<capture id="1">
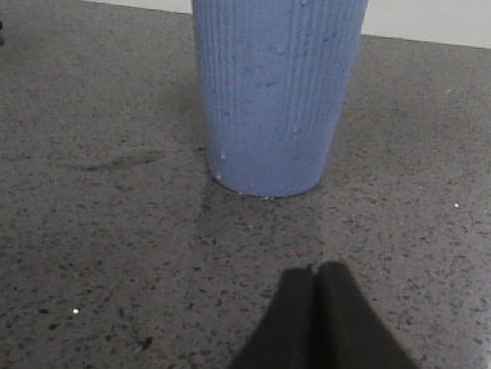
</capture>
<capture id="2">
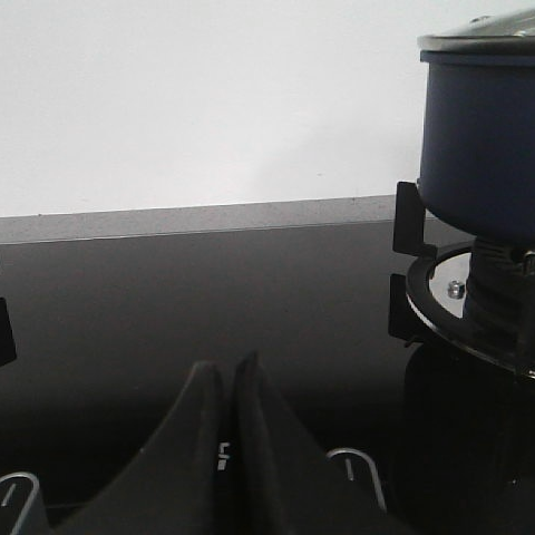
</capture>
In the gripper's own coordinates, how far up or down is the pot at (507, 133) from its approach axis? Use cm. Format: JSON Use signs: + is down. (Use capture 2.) {"down_cm": -3.3}
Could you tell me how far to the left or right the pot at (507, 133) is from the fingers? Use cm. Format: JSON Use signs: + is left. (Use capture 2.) {"left_cm": -12.4}
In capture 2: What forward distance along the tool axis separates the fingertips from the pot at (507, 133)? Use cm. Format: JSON {"result_cm": 14.4}
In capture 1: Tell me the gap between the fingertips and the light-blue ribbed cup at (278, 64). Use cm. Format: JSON {"result_cm": 14.8}
